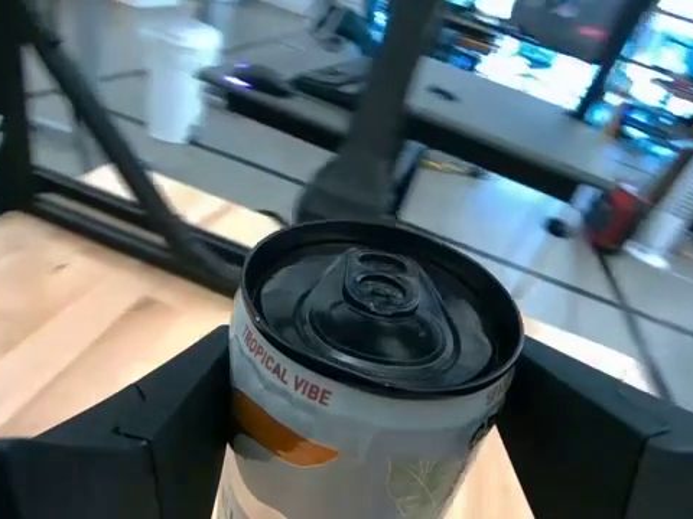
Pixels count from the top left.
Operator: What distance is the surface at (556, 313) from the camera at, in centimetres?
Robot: 234.3 cm.
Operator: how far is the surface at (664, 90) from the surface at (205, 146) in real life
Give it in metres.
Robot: 3.955 m.
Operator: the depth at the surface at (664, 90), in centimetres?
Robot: 415.9 cm.
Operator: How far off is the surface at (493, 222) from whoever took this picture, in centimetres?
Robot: 297.8 cm.
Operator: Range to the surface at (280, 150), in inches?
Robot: 113.6 in.
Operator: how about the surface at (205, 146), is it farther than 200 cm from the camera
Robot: Yes.
